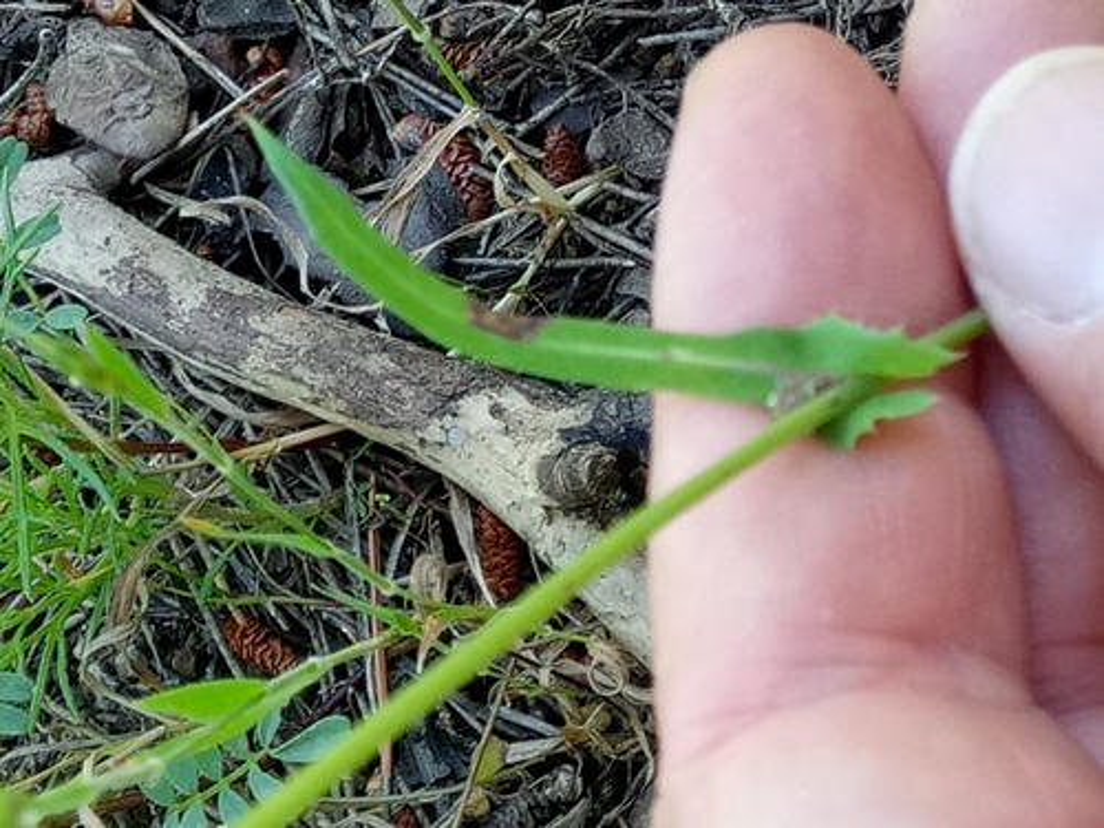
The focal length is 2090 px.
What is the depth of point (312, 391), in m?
0.23
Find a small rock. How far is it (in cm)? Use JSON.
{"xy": [120, 89], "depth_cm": 25.7}
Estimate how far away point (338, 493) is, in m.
0.24
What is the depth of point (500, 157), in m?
0.25
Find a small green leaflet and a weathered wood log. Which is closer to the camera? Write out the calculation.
Small green leaflet: pixel (586, 338), depth: about 16.1 cm
Weathered wood log: pixel (363, 383), depth: about 22.4 cm
Comparison: 16.1 < 22.4
Answer: small green leaflet
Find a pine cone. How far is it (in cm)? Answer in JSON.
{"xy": [451, 162], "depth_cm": 24.9}
